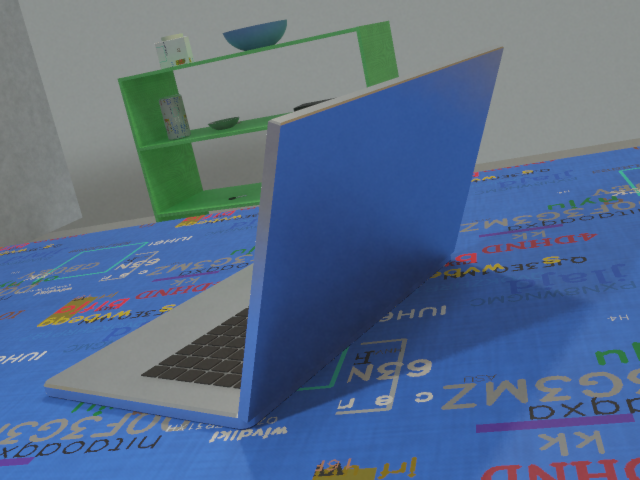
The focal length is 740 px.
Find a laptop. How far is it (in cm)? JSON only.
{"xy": [317, 251], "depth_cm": 46.8}
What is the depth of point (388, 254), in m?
0.57
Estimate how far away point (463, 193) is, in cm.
68.1
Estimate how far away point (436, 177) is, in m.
0.60
